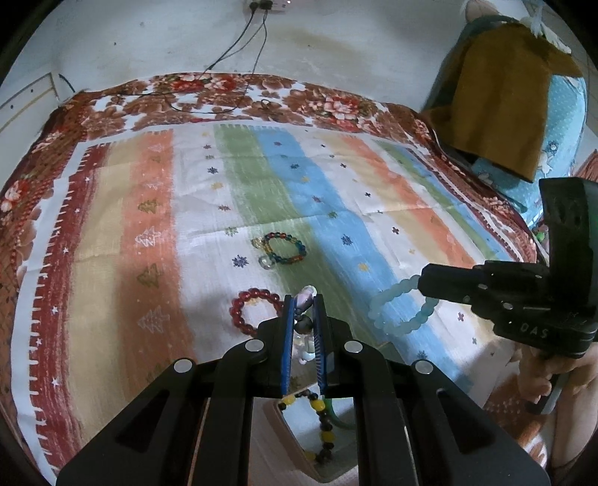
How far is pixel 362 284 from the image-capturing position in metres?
0.35

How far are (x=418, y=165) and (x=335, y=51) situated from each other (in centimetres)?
69.0

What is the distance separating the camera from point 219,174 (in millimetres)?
430

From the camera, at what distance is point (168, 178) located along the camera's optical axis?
1.243ft

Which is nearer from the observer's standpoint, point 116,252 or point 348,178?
point 116,252

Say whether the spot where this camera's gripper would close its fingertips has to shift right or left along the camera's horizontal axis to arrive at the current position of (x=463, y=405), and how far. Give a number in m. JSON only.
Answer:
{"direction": "right", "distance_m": 0.048}

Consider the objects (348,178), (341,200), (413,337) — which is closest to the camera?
(413,337)

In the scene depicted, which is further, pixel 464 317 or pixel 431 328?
pixel 464 317

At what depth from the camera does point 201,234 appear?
32.6 cm

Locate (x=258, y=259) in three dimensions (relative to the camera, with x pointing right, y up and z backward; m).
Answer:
(-0.064, -0.018, -0.329)

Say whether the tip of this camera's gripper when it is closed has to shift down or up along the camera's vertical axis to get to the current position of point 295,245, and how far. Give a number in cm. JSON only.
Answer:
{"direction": "up", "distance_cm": 3.8}

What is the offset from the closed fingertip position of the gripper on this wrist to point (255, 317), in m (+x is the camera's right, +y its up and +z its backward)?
(-0.058, -0.052, -0.139)

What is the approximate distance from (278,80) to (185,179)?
2.430 feet

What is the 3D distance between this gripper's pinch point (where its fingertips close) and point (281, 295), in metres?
0.18

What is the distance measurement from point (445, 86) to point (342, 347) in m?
1.68

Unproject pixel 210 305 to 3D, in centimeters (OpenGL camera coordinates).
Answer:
(-11.4, -7.2, -26.1)

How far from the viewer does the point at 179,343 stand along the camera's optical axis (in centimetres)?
21.5

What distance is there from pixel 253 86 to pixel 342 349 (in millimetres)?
1017

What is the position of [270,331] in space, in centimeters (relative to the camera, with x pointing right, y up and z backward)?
(-1.3, -3.5, -9.0)

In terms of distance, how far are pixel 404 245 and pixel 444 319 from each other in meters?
0.18

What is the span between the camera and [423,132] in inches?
41.41

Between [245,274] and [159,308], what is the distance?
12.6 cm

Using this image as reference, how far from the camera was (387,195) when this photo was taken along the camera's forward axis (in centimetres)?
56.3

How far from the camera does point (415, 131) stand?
41.60 inches

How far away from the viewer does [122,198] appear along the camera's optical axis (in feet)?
1.03

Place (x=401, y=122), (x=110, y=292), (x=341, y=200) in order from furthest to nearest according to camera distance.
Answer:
1. (x=401, y=122)
2. (x=341, y=200)
3. (x=110, y=292)

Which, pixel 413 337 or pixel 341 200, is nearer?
pixel 413 337
